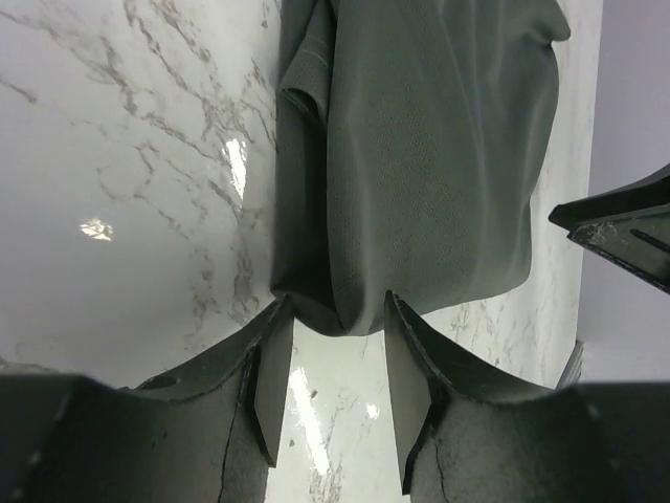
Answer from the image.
Tell me the distance between the surface at <541, 240> and the shirt seen at <419, 157>. (Unit: meters) around 0.315 metres
How far does the camera sit from the shirt seen at <419, 157> in meters? around 0.188 metres
Tell me the distance between the surface at <223, 326> and the surface at <500, 171>. (Unit: meters) around 0.203 metres
how far away is the surface at <645, 460> from the camera in this shot
(Unit: meters) around 0.030 metres
quick q: the surface at <541, 240> under 1 metre from the cam? Return a boolean. true
